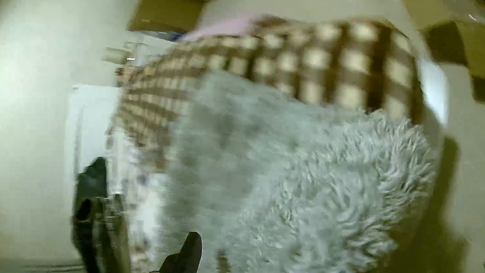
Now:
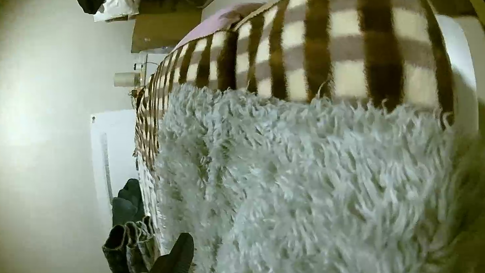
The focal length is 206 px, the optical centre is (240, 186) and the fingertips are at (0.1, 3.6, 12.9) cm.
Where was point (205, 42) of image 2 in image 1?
[233, 40]
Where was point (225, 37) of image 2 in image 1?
[256, 43]
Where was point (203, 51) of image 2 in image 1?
[230, 47]
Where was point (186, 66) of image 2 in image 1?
[209, 56]
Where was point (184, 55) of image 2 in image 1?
[212, 46]
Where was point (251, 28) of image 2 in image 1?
[281, 43]
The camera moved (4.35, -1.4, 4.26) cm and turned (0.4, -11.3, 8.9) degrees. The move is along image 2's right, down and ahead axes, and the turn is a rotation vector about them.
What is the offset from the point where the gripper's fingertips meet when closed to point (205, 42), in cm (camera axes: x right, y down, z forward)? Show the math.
In image 1: (233, 40)
Lens distortion: significant, but it mostly cancels in the depth
Corrected for the turn = (233, 40) rotated by (-0.4, 11.3, -8.9) degrees = (251, 42)
Parallax in x = 251 - 205 = 46 px
Pixels from centre = 251 - 240 = 11 px
Depth = (focal length * move right - pixels from centre * move ahead) / parallax = (206 * 4.35 - 11 * 4.26) / 46 = (896.1 - 46.86) / 46 = 849.24 / 46 = 18.5 cm
Right of the camera: about -4.0 cm
Down from the camera: about -16.0 cm
From the fingertips = (right, down, depth) - fingertips = (-4.0, -16.0, 18.5) - (0.1, 3.6, 12.9) = (-4.1, -19.6, 5.6) cm
Would the fingertips close on that exact spot? no
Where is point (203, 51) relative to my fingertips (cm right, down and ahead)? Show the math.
In image 1: (230, 47)
Lens distortion: significant, but it mostly cancels in the depth
Corrected for the turn = (230, 47) rotated by (-0.4, 11.3, -8.9) degrees = (249, 49)
Parallax in x = 249 - 203 = 46 px
Pixels from centre = 249 - 240 = 9 px
Depth = (focal length * move right - pixels from centre * move ahead) / parallax = (206 * 4.35 - 9 * 4.26) / 46 = (896.1 - 38.34) / 46 = 857.76 / 46 = 18.6 cm
Right of the camera: about -4.1 cm
Down from the camera: about -14.6 cm
From the fingertips = (right, down, depth) - fingertips = (-4.1, -14.6, 18.6) - (0.1, 3.6, 12.9) = (-4.2, -18.2, 5.7) cm
Would the fingertips close on that exact spot? no
